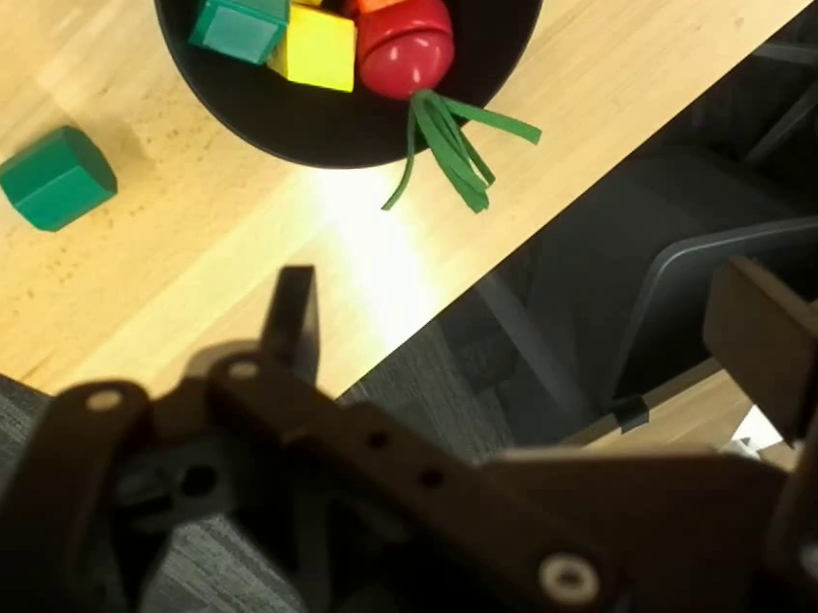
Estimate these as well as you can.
the depth at the green block?

~13.2 inches

the depth at the bowl?

~13.6 inches

Hey, how wide's the green block?

~1.9 inches

